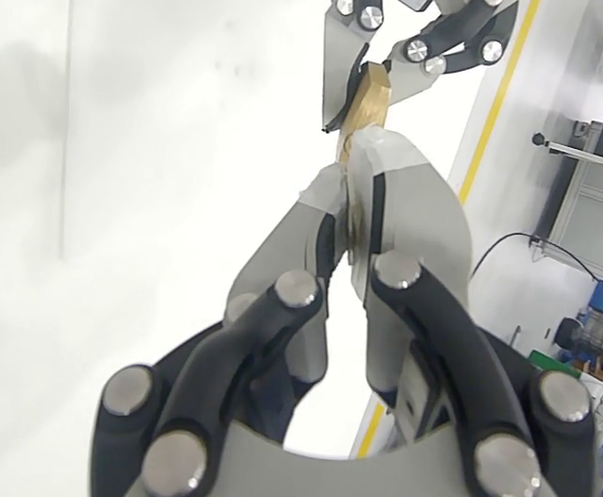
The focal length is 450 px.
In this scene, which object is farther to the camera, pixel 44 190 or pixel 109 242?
pixel 109 242

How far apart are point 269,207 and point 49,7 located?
23.1cm

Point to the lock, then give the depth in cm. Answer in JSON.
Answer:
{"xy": [365, 99], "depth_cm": 15.7}

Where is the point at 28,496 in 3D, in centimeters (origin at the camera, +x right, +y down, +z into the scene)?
(-21.6, 19.7, 39.0)

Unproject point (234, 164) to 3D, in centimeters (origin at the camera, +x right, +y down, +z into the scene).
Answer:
(-5.3, -6.8, 36.6)

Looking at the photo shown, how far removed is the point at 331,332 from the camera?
0.556 m

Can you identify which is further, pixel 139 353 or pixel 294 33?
pixel 139 353

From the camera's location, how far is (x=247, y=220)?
1.319 ft

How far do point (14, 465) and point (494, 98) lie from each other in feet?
7.213

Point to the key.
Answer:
(351, 229)

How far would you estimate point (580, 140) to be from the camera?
300.2 cm

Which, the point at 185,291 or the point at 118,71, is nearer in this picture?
the point at 118,71

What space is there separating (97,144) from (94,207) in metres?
0.044

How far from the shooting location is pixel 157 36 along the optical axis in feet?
0.923

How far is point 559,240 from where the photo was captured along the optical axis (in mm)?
3037

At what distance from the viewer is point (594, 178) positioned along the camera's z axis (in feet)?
9.493

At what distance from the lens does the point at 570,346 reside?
16.399 ft

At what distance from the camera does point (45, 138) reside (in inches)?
10.74

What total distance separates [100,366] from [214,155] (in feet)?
0.618
